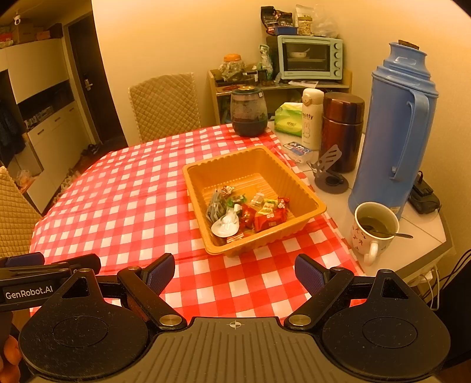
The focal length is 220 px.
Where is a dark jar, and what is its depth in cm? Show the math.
Position in the image: (249, 111)
Opposite edges: (230, 111), (267, 111)
Size in pixels = 267 - 230 = 37 px
Actual size ~ 12.3 cm
Distance = focal length * actual size / size in pixels = 220 * 12.3 / 37 = 73.1 cm
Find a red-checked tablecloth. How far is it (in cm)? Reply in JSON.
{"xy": [126, 199], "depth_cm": 54.9}
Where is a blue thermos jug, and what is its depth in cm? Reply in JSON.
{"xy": [396, 132], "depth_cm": 26.2}
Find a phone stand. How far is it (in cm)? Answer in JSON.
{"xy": [331, 186], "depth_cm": 49.8}
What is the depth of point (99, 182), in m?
0.65
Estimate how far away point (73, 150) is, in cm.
233.7
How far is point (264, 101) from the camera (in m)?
0.68
